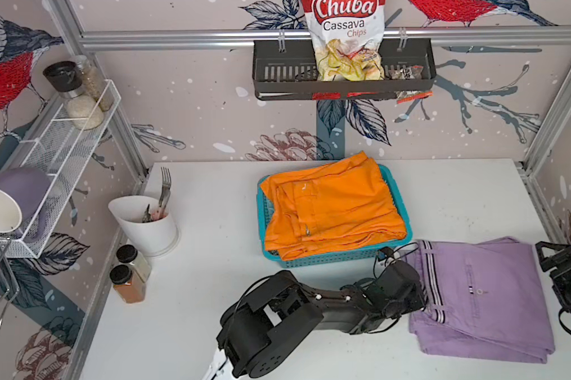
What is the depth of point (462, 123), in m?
1.197
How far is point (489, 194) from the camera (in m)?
1.199
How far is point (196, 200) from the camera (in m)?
1.161
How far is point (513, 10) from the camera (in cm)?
94.1
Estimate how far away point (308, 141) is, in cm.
123.5
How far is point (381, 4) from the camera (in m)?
0.833
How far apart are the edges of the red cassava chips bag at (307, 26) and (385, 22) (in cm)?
16.0
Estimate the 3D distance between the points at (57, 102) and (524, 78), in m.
1.128
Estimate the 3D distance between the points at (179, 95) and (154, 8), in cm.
23.3
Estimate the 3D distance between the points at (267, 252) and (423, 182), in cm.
54.2
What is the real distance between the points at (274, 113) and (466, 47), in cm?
52.9
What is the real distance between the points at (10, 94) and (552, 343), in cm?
119.9
